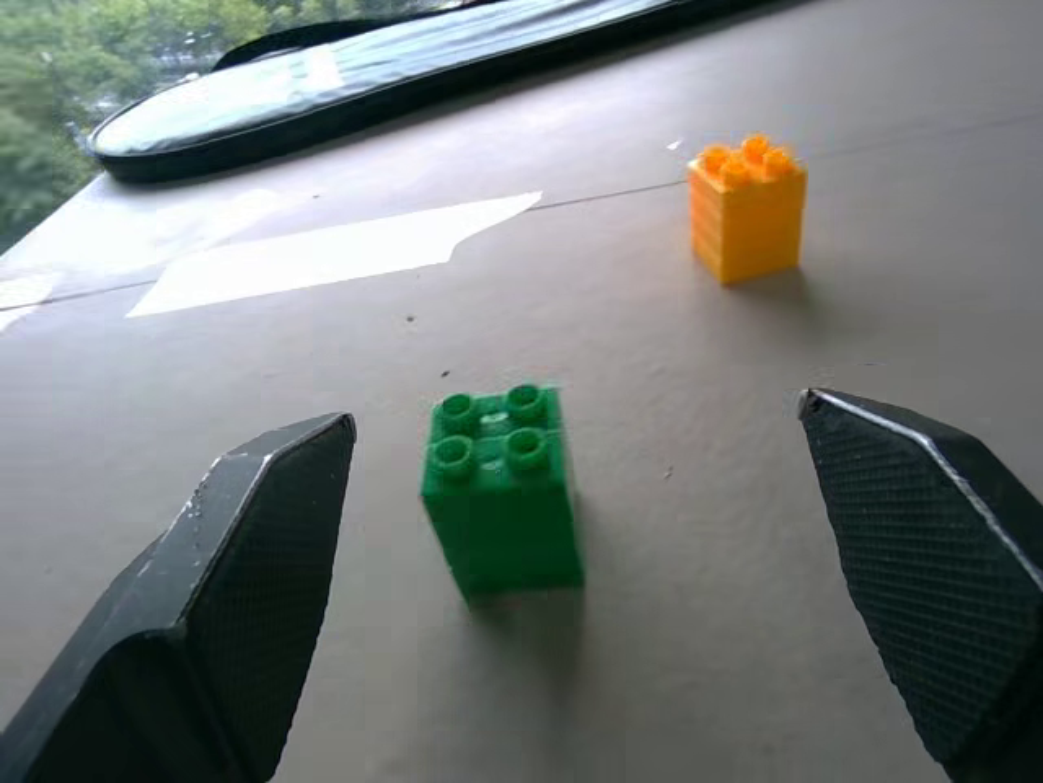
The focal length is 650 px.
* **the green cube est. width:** 0.029 meters
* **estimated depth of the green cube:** 0.128 meters
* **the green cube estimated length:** 0.046 meters
